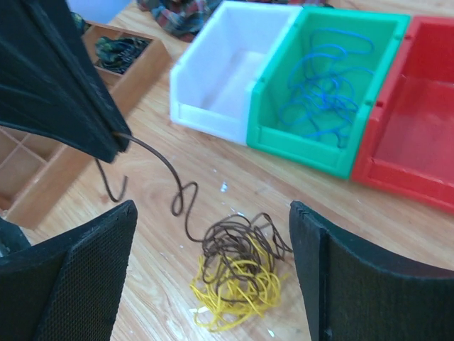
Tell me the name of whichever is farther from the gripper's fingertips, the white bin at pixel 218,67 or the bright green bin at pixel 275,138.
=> The white bin.
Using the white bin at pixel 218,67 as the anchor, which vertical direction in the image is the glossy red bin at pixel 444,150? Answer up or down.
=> Down.
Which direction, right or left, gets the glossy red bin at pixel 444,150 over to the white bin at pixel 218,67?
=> Left.
